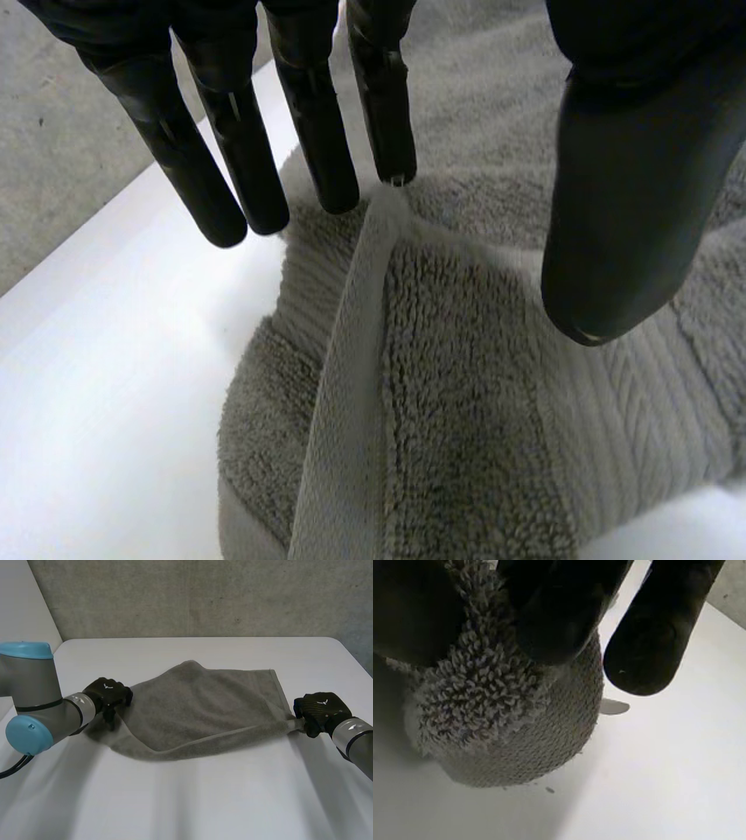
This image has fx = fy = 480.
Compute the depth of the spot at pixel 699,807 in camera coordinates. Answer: 27.9 cm
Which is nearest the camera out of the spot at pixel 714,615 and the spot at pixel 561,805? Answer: the spot at pixel 561,805
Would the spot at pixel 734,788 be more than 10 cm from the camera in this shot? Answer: yes
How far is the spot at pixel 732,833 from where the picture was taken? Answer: 27.6 cm
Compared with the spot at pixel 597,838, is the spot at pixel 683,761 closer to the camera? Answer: no
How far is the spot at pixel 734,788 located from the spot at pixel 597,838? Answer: 13.1 cm
